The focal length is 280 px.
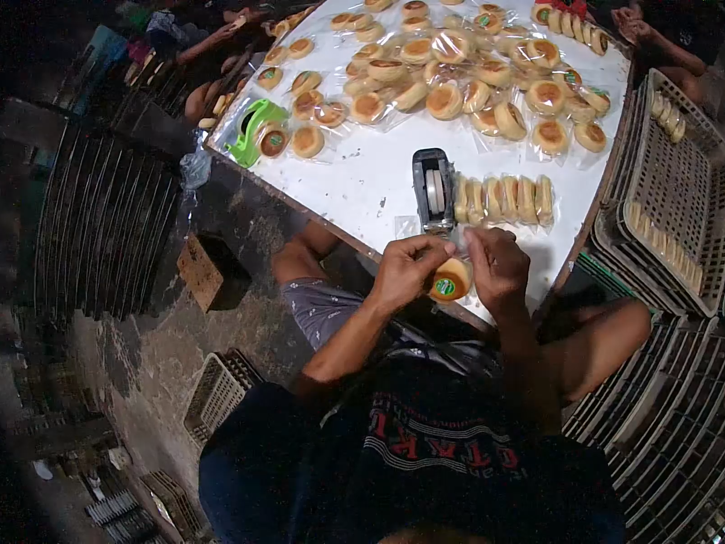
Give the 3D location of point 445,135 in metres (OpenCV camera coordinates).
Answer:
(0.184, -0.317, 0.567)

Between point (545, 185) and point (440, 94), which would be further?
point (440, 94)

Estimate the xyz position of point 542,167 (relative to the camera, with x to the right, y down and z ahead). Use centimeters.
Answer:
(39.5, -23.9, 49.5)

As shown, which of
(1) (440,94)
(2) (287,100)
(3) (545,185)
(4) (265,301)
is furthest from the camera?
(4) (265,301)

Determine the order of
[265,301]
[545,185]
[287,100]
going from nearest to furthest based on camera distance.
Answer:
[545,185]
[287,100]
[265,301]

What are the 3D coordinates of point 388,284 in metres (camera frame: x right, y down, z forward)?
(0.032, 0.015, 0.347)

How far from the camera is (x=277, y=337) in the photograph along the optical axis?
975mm

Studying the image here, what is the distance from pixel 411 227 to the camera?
1.923ft

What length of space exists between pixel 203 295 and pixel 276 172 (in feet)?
1.668

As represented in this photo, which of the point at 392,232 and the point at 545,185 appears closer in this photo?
the point at 545,185

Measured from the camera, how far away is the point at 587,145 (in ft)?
1.423

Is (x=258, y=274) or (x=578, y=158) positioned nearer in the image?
(x=578, y=158)

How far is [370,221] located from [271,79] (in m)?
0.608

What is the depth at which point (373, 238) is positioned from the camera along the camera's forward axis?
2.002ft

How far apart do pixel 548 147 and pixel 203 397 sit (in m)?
1.464

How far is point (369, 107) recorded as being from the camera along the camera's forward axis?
0.582 m

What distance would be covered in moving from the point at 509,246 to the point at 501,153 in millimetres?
351

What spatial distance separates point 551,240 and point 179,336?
1.459 m

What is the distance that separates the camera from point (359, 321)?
36.0cm

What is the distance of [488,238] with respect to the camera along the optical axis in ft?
1.032

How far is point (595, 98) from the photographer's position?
1.227 ft

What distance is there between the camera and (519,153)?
51.5cm

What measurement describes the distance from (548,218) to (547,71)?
38.5cm
